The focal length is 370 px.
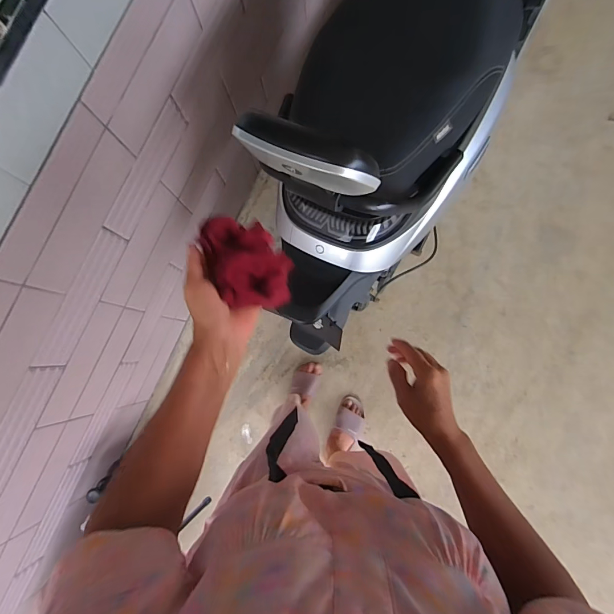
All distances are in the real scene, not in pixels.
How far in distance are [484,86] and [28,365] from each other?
3.218ft

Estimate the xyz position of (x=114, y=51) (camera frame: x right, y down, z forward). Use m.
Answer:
(-0.307, -0.409, 0.599)

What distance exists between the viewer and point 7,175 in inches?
20.40

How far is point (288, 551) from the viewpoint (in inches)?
10.96

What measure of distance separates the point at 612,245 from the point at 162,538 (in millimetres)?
1635

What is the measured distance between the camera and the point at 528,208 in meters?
1.328

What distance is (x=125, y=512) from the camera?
335 millimetres

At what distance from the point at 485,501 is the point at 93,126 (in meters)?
0.780

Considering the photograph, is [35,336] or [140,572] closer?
[140,572]

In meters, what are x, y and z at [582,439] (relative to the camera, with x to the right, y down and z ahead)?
(0.903, 0.434, 1.223)

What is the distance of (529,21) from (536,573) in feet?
4.498

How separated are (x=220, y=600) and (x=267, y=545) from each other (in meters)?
0.053

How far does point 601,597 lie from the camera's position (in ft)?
3.688

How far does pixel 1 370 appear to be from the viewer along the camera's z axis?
2.149 ft

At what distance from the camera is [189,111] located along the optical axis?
851 mm

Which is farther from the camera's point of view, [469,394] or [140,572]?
[469,394]

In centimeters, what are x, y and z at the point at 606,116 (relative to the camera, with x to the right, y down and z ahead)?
(108.0, -68.9, 135.3)

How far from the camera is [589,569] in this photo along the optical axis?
1194mm

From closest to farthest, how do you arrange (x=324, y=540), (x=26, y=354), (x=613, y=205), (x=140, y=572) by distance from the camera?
(x=140, y=572) < (x=324, y=540) < (x=26, y=354) < (x=613, y=205)

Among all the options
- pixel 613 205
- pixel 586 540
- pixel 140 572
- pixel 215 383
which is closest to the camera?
pixel 140 572

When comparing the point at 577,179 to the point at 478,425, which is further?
the point at 577,179

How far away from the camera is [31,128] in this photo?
522 mm

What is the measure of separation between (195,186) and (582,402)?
138.6cm
